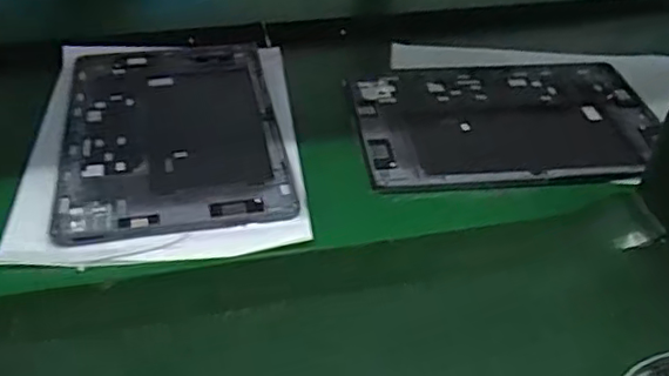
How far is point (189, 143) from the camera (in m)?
0.56
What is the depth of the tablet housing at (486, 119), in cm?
57.8
